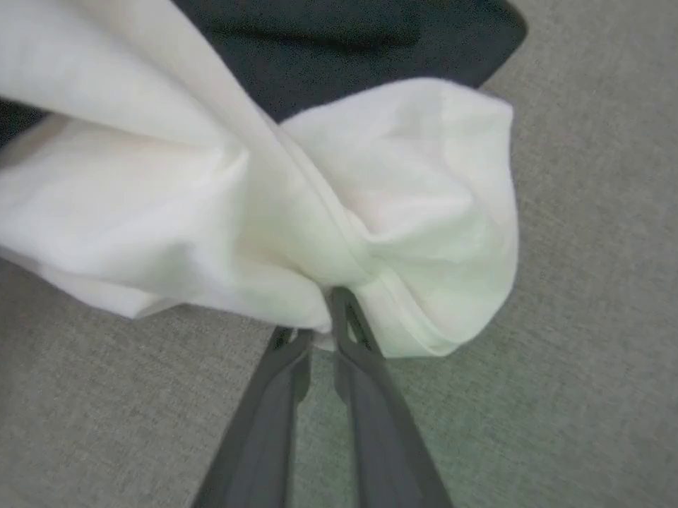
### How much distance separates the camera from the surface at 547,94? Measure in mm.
127mm

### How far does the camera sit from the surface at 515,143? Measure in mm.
121mm

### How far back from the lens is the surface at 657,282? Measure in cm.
12.1cm

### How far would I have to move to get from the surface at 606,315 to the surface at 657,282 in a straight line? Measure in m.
0.024m

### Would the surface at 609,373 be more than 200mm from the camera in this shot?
no

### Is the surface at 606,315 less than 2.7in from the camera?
no

